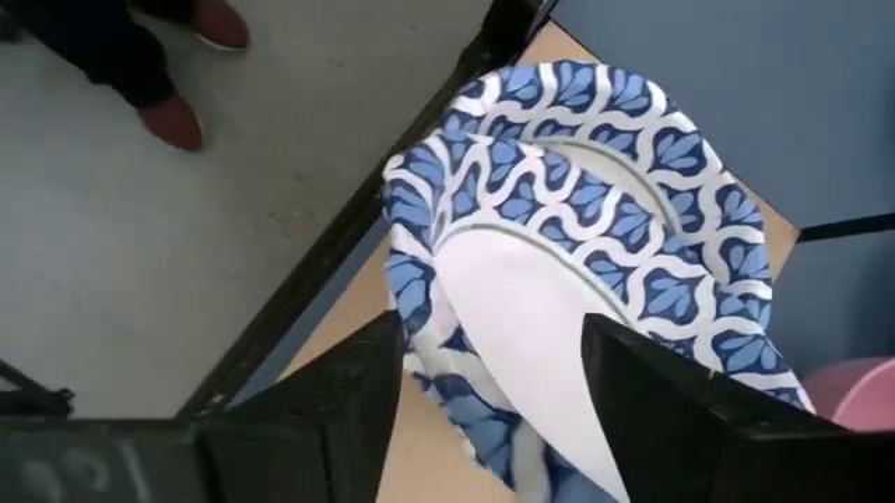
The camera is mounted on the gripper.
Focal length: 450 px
**Question:** Approach-axis distance from fingertips to the pink bowl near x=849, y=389, please.
**Answer:** Along the tool axis, the pink bowl sits beyond the tool tip by 0.112 meters.

**Question:** side-to-side offset of the pink bowl from fingertips
**Answer:** Lining my fingers up with the pink bowl takes a sideways move of 0.214 meters right.

**Question:** vertical offset of the pink bowl from the tool axis in the gripper frame?
**Answer:** In the gripper frame, the pink bowl's up/down displacement from the approach line is 0.104 meters down.

